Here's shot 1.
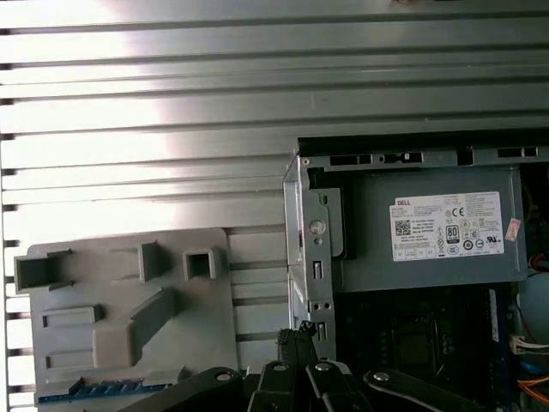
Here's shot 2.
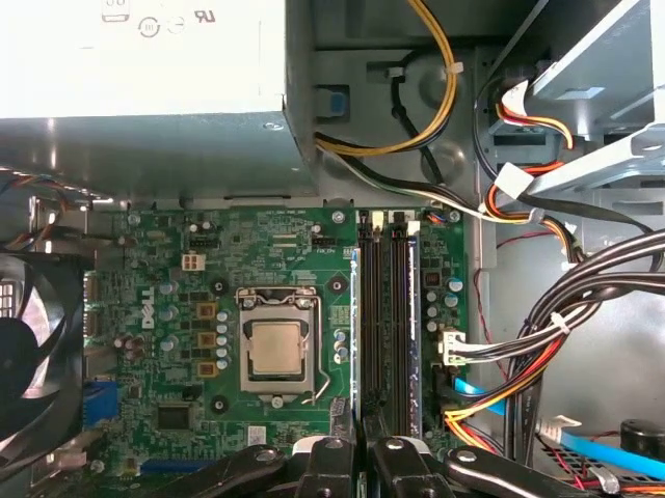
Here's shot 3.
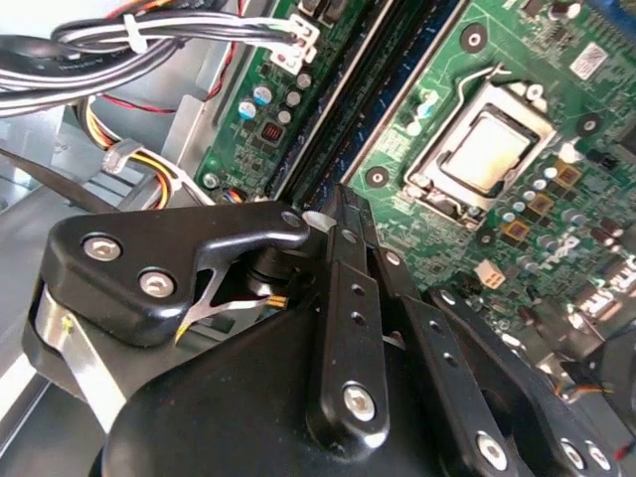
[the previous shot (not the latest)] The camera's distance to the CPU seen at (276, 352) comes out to 26 cm.
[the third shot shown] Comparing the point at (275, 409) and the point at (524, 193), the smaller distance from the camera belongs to the point at (275, 409).
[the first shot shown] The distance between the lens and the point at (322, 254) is 21 cm.
